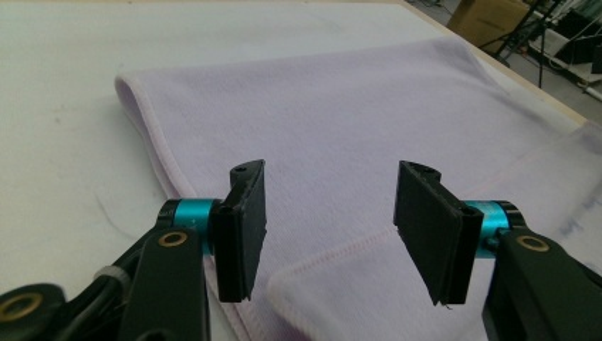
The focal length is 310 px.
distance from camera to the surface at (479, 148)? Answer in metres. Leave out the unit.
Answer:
0.266
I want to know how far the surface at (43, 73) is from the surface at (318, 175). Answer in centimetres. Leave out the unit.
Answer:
17.8
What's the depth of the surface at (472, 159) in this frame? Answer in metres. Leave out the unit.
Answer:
0.251
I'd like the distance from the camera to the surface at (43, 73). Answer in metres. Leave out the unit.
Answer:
0.185
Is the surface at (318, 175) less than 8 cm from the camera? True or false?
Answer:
false
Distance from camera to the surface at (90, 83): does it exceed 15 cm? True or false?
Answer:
true
